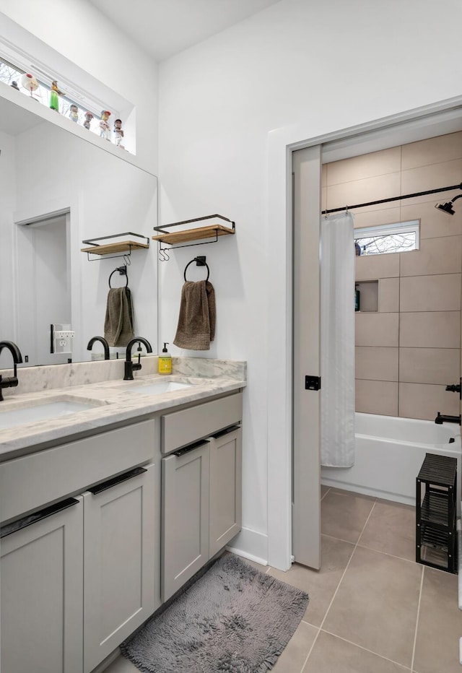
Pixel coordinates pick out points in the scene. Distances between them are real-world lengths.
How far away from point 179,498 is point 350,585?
3.01ft

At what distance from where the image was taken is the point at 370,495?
2.58 meters

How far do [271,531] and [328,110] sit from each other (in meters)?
2.01

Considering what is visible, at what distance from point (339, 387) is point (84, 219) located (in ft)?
6.46

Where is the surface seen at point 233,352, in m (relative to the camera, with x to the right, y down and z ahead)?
(0.01, 0.09, 1.96)

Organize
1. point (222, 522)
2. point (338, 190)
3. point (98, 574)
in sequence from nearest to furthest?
point (98, 574)
point (222, 522)
point (338, 190)

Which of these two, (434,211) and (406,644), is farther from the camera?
(434,211)

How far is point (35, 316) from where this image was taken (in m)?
1.67

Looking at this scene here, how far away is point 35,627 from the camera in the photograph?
0.97 meters

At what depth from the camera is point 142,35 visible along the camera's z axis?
201 centimetres

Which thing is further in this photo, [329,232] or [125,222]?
[329,232]

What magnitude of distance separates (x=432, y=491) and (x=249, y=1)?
276cm

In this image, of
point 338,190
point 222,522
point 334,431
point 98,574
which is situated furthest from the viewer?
point 338,190

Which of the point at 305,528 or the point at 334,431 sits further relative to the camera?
the point at 334,431

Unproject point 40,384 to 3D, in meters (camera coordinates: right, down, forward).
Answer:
(-0.85, 0.21, 1.62)

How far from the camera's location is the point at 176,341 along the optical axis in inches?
82.1

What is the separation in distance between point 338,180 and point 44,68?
232 centimetres

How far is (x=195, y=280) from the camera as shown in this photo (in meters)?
2.09

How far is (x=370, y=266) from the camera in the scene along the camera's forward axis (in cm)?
309

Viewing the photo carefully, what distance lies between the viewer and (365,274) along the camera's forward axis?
3.11 metres

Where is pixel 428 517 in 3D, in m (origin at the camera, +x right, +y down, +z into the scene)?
(1.00, 0.91, 1.85)

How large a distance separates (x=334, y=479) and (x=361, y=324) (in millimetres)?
1280

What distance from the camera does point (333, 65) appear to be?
1643 millimetres
